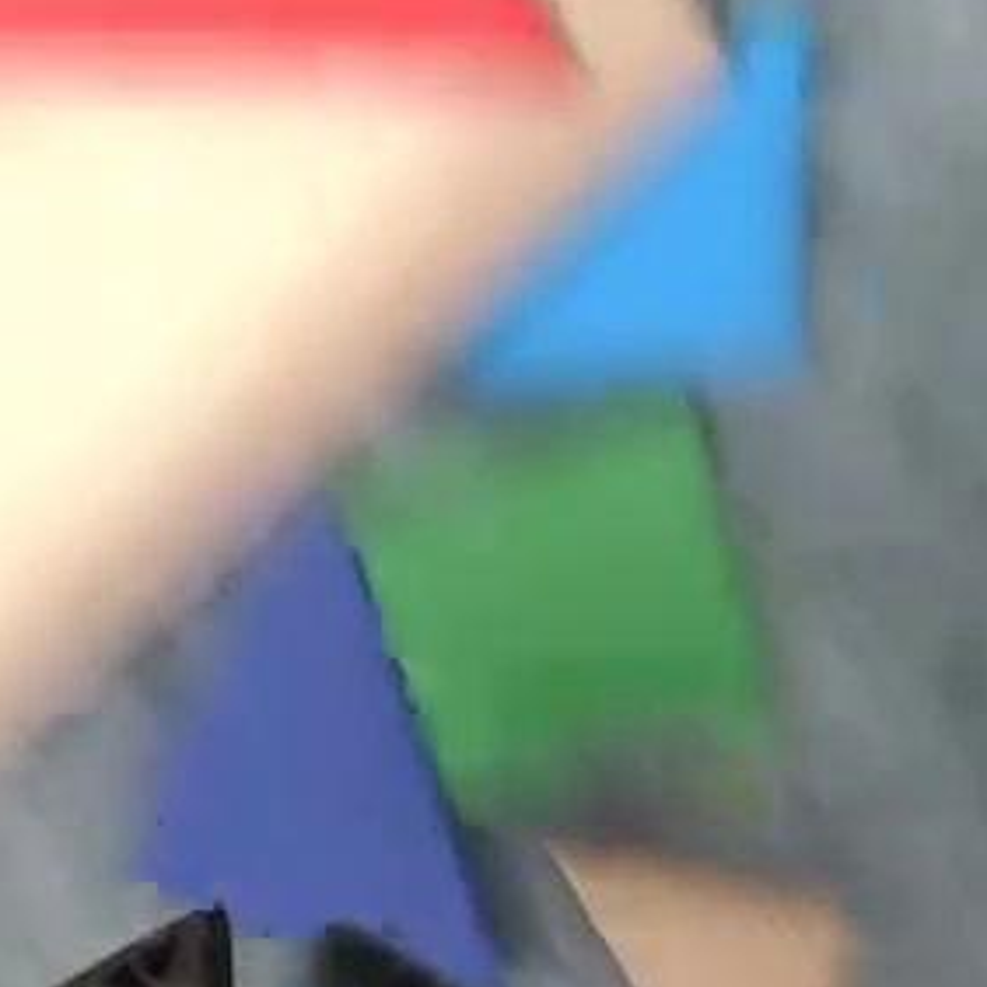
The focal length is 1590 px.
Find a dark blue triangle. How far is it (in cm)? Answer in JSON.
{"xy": [309, 768], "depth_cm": 16.2}
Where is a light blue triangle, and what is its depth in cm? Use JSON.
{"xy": [677, 243], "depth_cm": 14.7}
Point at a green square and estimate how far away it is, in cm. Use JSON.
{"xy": [554, 593], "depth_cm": 15.8}
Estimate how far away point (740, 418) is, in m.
0.159
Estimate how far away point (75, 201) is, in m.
0.150
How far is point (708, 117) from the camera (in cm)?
14.4
